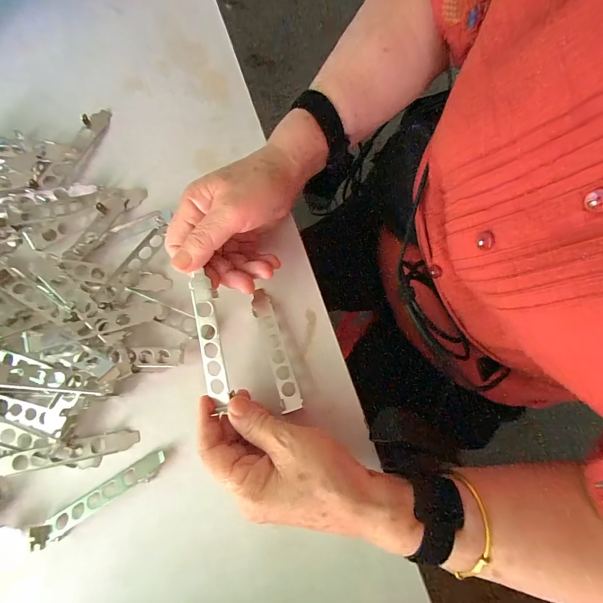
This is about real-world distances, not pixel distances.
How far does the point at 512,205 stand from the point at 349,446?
0.738ft

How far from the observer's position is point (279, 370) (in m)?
0.296

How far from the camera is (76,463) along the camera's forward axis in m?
0.288

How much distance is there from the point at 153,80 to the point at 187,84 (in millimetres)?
38

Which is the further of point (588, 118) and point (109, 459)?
point (109, 459)

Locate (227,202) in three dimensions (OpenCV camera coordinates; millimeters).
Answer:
(-57, -76, 245)

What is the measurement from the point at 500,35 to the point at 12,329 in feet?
1.472

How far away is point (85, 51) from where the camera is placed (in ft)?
1.209

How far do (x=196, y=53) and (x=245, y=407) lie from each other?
396 millimetres

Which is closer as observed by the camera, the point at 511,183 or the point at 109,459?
the point at 511,183

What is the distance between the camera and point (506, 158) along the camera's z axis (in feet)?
0.654

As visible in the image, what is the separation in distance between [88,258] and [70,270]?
2.0cm

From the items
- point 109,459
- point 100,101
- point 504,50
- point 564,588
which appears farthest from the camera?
point 100,101

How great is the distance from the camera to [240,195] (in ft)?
0.814

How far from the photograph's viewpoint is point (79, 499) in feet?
0.933

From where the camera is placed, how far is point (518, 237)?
0.206 metres

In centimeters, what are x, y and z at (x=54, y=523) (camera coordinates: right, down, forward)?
(-21.5, 19.4, 28.0)

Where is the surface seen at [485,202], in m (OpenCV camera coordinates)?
(0.126, -0.068, 0.219)

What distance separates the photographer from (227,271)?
279 millimetres

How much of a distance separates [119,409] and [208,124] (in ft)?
1.015

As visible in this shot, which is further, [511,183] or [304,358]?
[304,358]

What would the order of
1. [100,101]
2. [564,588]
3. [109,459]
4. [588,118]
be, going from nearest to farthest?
[588,118] → [564,588] → [109,459] → [100,101]

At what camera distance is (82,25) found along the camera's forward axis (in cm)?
37.2
